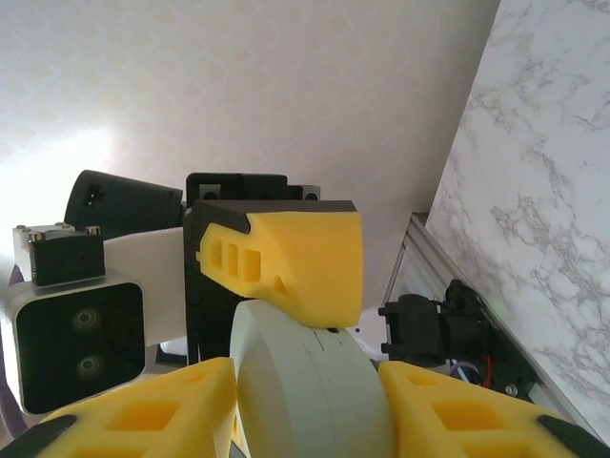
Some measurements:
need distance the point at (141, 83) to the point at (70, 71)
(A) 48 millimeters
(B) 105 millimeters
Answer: (B) 105 millimeters
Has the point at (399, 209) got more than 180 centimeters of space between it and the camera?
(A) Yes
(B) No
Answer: (B) No
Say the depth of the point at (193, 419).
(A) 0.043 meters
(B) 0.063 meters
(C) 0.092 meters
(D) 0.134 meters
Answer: (B) 0.063 meters
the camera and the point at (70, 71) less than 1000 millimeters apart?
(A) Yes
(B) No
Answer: (A) Yes
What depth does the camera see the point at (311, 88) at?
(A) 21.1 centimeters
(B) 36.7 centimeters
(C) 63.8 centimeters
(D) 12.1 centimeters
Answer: (C) 63.8 centimeters
